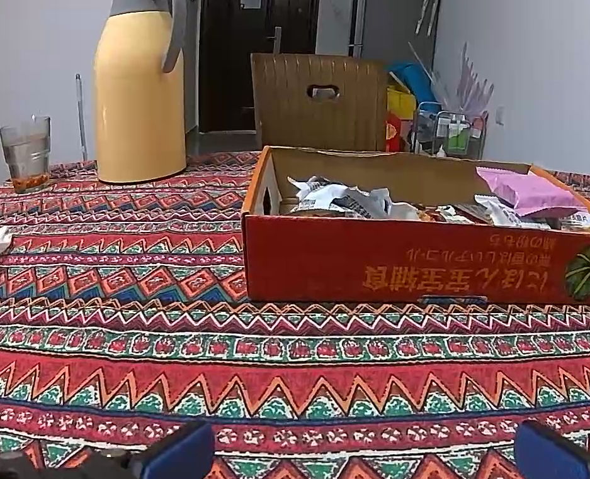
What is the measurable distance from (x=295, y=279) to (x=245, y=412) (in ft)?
0.40

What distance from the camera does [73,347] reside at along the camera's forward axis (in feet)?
0.98

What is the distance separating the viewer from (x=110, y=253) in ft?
1.44

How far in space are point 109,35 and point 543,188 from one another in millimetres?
585

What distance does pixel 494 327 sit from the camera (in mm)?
324

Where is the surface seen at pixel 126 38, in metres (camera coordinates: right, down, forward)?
(-0.238, -0.282, 0.584)

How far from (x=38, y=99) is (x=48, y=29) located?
448mm

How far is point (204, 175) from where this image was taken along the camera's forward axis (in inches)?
26.81

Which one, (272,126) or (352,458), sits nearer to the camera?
(352,458)

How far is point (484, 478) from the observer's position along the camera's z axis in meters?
0.20

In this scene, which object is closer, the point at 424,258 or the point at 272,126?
the point at 424,258

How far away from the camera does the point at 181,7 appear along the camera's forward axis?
0.56 metres

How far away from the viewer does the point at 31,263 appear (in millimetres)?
421

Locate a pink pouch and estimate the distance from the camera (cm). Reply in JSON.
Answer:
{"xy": [524, 190], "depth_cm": 36.6}

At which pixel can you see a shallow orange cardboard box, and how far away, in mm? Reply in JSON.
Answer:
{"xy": [435, 264], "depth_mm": 338}

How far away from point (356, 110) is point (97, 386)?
46.27 inches

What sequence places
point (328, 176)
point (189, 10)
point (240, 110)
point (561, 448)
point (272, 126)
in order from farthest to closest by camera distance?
point (240, 110), point (189, 10), point (272, 126), point (328, 176), point (561, 448)

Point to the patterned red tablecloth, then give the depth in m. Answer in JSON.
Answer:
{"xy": [373, 354], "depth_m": 0.297}

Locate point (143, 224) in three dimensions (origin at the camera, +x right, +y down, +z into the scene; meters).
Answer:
(-0.169, -0.021, 0.507)

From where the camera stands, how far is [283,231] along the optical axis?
12.97 inches
